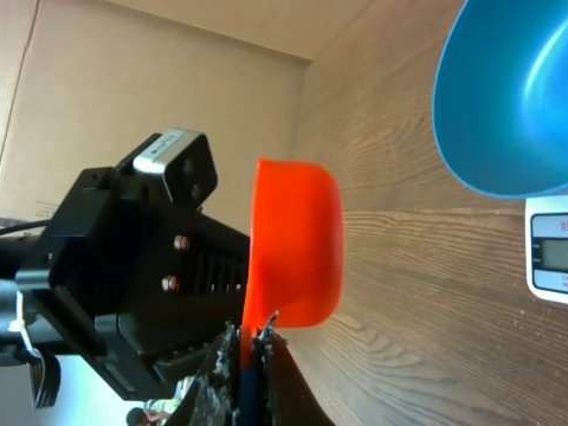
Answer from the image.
I need the actual distance from the point at (4, 352) to the point at (114, 307), not the on-screen one. No need to be exact. Don't use digits.
six centimetres
What distance separates the point at (260, 213) from the camera? No need to be exact. Don't use digits.
eleven centimetres
Pick the farther one: the point at (4, 352) or the point at (482, 337).
the point at (482, 337)
In this picture, how far from the camera is the point at (141, 266)? No need to be exact. Don't use digits.
fifteen centimetres
Find the depth of the point at (114, 307). No need to be exact. Don't use digits.
fourteen centimetres
Let me know the depth of the point at (55, 37). No need to be exact. Don't use digits.
seventy-nine centimetres
what's the real distance the point at (260, 213) to the point at (53, 78)
No need to be exact. Don't use digits.
ninety centimetres
If you stretched a string from the point at (482, 337) straight to the point at (55, 37), how long would it be? No need to be exact. Don't use digits.
ninety-four centimetres
